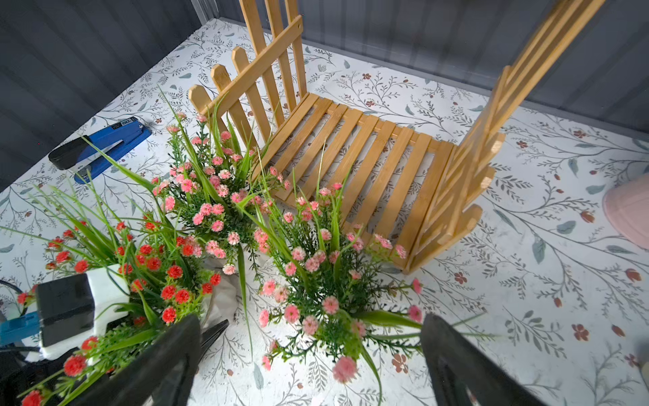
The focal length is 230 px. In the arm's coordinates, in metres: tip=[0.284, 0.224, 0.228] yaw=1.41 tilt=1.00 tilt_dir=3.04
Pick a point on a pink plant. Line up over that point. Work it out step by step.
Pink plant: at (330, 303)
Where the gripper would land: (325, 335)
Offset right in the image ≈ 0.003 m
Offset up in the image ≈ 0.017 m
Image right, in the arm's axes = (cos(yaw), sin(yaw)) = (cos(1.41), sin(1.41)) = (0.160, 0.987)
Image up, in the arm's axes = (-sin(yaw), cos(yaw)) = (-0.987, 0.160)
Move = offset right · image right + offset up · image up = 0.003 · (0.160, 0.987) + 0.017 · (-0.987, 0.160) = (-0.016, 0.006) m
Goal = tip + move = (0.284, 0.224) + (-0.016, 0.006) = (0.268, 0.230) m
Distance to move = √((-0.016)² + 0.006²) = 0.017 m
Already lined up (within 0.02 m)? 0.017 < 0.02, so yes
